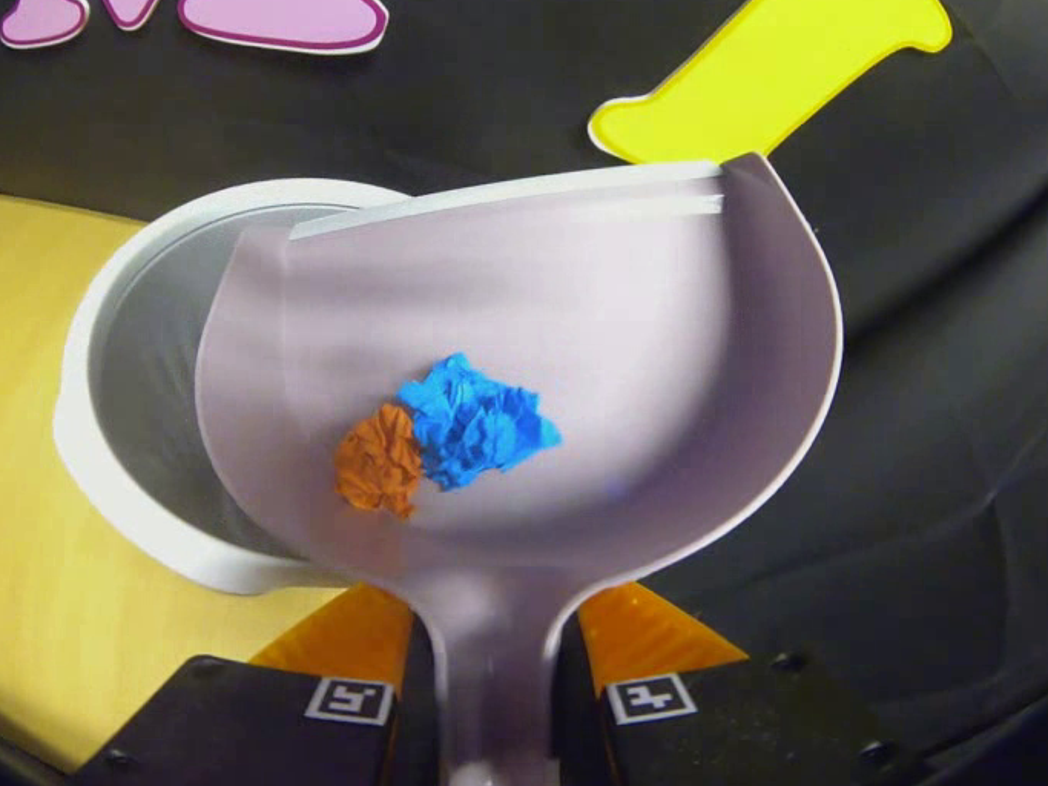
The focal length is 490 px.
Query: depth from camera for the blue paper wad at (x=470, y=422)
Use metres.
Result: 0.162 metres
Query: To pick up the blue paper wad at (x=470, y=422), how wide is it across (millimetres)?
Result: 42 millimetres
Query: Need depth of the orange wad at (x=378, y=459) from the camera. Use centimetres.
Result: 16.3 centimetres
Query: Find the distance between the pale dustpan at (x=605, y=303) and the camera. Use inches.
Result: 6.6 inches
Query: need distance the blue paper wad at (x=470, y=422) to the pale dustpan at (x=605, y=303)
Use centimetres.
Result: 6.6 centimetres
